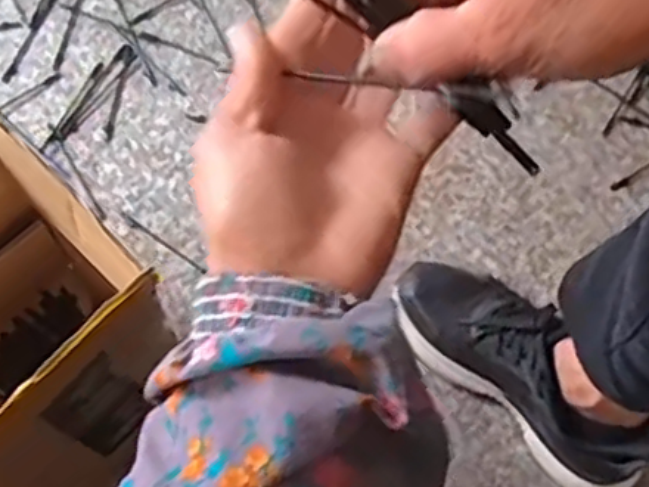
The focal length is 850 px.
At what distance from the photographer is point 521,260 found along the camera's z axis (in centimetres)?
79.9

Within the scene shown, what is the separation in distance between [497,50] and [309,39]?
8.2 cm

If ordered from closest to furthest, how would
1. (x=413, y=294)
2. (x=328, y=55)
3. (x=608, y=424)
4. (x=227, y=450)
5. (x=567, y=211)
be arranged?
(x=227, y=450) < (x=328, y=55) < (x=608, y=424) < (x=413, y=294) < (x=567, y=211)

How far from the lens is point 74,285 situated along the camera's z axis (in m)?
0.759

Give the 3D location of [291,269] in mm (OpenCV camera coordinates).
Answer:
(-11, 9, 291)

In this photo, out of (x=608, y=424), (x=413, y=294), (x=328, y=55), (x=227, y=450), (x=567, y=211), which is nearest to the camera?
(x=227, y=450)

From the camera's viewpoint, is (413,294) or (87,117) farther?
(87,117)

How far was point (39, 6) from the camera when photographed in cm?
88.5

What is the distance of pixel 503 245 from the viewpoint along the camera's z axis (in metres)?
0.804

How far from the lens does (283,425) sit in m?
0.259

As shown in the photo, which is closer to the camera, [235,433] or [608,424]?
[235,433]

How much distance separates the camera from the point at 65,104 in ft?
2.756

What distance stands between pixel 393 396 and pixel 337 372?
0.065 feet

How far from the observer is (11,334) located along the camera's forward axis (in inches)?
29.14

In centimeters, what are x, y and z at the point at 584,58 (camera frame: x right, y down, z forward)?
(8.6, -6.1, 29.2)

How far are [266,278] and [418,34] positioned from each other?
10.4 centimetres

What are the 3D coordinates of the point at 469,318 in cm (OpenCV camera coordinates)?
(12.0, 6.2, 71.0)

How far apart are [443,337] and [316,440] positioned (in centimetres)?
47.3

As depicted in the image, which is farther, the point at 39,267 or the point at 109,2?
the point at 109,2

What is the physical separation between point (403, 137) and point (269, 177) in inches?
2.86

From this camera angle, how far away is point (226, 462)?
0.853 feet

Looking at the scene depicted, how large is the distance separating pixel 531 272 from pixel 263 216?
55.1 cm

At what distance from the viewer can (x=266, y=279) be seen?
0.932 ft
